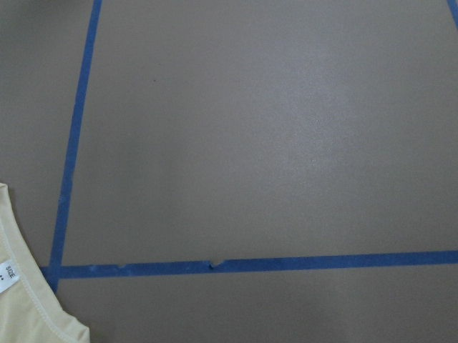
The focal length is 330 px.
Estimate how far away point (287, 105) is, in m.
0.321
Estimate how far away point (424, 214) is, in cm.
27.3
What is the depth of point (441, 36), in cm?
34.6
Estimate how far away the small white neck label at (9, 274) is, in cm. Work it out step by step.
True size: about 2.1 cm
Edge pixels: (9, 260), (9, 286)
Apparent size = 286 - 260 = 26 px
Depth = focal length * true size / apparent size = 330 * 2.1 / 26 = 26.7 cm
